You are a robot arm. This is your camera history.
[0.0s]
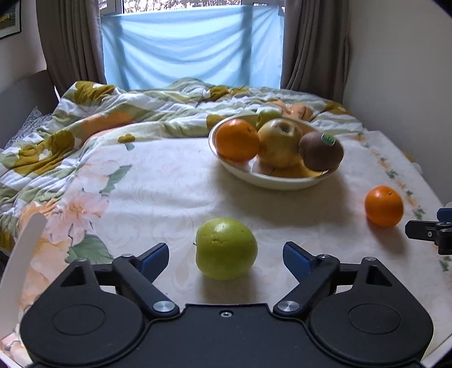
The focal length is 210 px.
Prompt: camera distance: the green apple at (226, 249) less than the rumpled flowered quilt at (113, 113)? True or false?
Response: true

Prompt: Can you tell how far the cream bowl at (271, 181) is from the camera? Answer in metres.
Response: 0.228 metres

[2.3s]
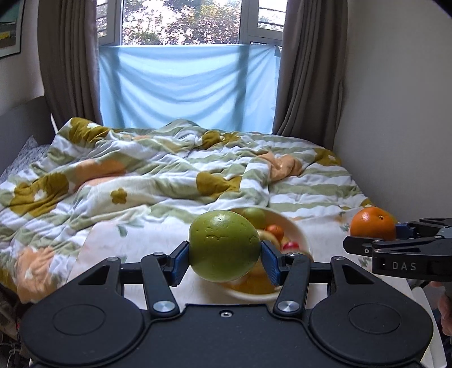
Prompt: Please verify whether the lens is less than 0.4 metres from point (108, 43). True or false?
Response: false

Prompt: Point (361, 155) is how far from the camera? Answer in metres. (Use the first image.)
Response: 0.336 metres

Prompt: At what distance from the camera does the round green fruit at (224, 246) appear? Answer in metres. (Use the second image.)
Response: 0.123 metres

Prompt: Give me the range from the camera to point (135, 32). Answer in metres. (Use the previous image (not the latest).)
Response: 1.016 metres

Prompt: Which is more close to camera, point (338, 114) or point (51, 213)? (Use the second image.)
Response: point (51, 213)

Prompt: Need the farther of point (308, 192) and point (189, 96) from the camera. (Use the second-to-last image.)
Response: point (189, 96)

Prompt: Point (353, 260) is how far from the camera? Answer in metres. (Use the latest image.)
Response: 0.346 metres

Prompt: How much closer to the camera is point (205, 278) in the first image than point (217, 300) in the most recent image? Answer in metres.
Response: 0.102 metres

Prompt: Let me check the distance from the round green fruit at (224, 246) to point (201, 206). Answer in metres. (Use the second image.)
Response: 0.608 metres

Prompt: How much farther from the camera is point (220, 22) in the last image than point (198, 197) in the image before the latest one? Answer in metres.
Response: 0.799 metres

